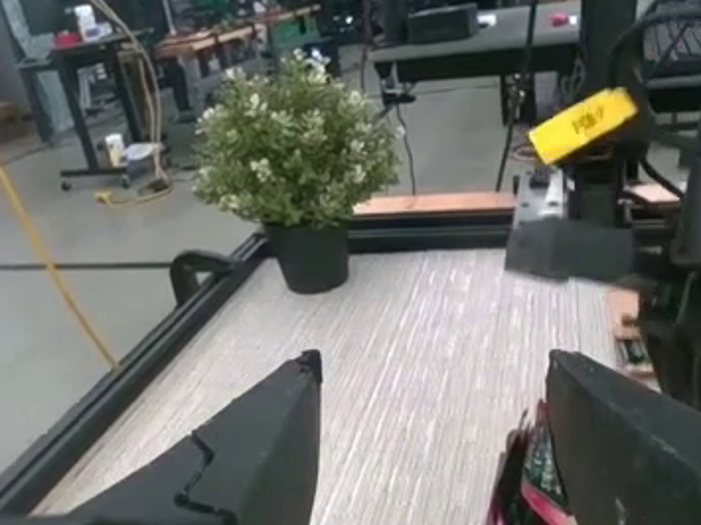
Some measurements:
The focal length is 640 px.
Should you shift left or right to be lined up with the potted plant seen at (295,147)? Left
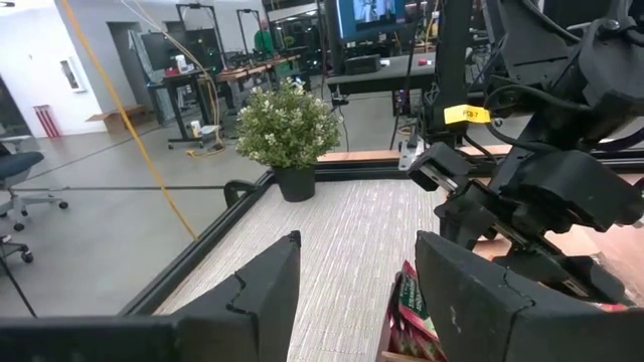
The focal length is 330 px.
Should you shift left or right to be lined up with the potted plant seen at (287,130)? Left
